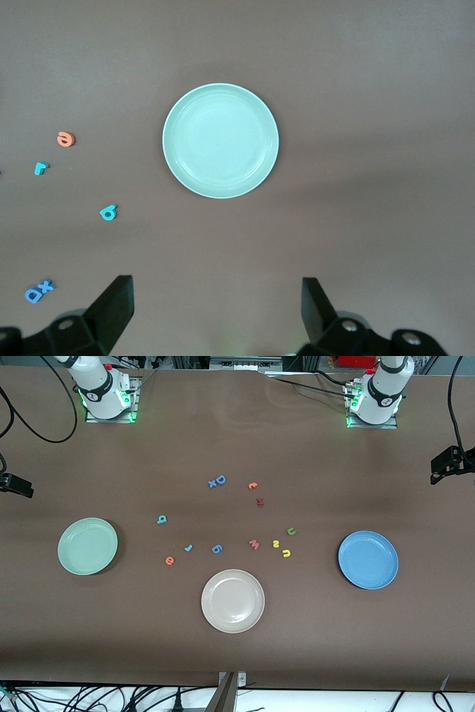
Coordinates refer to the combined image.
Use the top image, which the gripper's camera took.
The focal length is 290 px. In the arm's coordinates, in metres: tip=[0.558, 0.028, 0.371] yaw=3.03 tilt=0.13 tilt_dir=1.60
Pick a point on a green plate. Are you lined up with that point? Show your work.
Green plate: pixel (220, 142)
Where the gripper would land: (227, 162)
Offset right in the picture ≈ -0.011 m
Offset up in the picture ≈ 0.038 m
Picture right, in the arm's axes = (cos(yaw), sin(yaw)) = (cos(3.03), sin(3.03)) = (-0.994, 0.111)
Picture up, in the arm's axes = (-sin(yaw), cos(yaw)) = (-0.111, -0.994)
Move = offset right * picture right + offset up * picture up = -0.011 * (-0.994, 0.111) + 0.038 * (-0.111, -0.994) = (0.007, -0.039) m
Goal = tip + move = (0.558, 0.028) + (0.007, -0.039) = (0.565, -0.011) m
Distance to move = sqrt(0.007^2 + (-0.039)^2) = 0.040 m
Lined up (within 0.02 m)? 0.040 >= 0.02, so no
